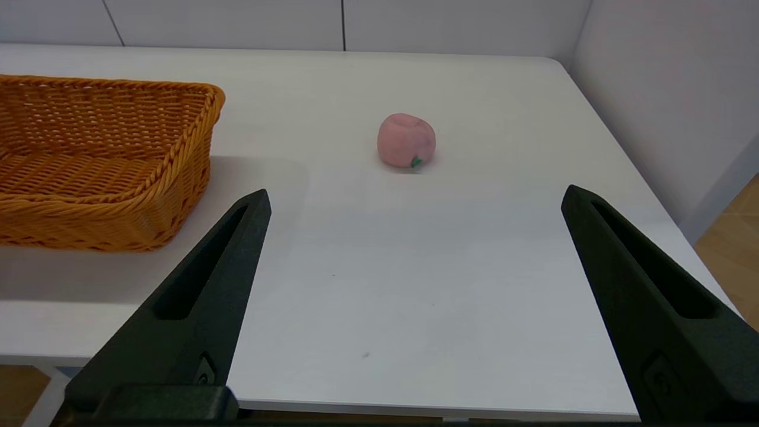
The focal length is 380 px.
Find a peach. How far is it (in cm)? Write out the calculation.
Position in the image: (407, 140)
Opposite edges: (376, 141), (436, 141)
Size in the image = 436 - 376 = 60 px
Physical size ~ 6.2 cm
Distance from the camera = focal length * physical size / size in the image = 380 * 6.2 / 60 = 39.3 cm
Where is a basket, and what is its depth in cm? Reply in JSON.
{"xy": [101, 160], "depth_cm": 40.7}
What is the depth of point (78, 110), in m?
0.39
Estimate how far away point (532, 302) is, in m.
0.28
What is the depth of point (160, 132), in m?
0.39
